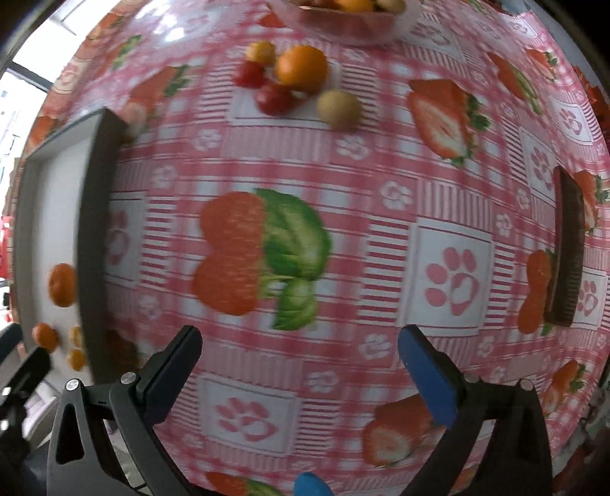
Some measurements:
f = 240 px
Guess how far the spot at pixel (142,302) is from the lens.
14.7 cm
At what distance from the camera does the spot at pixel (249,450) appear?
14.6 cm
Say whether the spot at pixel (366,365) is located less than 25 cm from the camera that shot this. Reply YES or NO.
YES
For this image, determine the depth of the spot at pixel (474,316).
13.2 cm
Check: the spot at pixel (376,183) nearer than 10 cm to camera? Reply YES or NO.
NO
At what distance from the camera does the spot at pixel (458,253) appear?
13.2 cm
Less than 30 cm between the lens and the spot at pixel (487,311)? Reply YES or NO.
YES
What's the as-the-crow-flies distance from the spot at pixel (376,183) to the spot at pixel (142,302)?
18.6 cm
